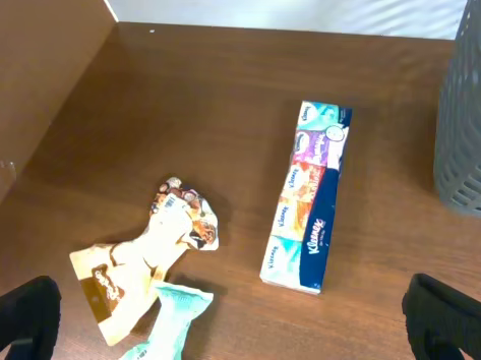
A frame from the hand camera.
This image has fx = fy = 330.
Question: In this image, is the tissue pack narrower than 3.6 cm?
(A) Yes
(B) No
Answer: B

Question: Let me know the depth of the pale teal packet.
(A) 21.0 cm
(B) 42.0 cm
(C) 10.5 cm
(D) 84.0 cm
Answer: B

